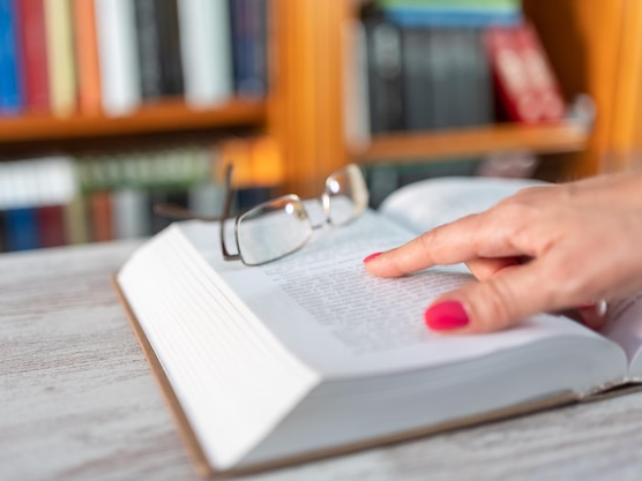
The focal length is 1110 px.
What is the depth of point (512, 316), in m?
0.577
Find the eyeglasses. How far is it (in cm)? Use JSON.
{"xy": [291, 218], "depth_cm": 77.9}
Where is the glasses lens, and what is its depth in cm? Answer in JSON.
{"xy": [273, 230], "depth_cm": 76.7}
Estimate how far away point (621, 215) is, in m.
0.583
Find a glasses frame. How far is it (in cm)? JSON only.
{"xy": [282, 198], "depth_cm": 74.8}
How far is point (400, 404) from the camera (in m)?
0.560
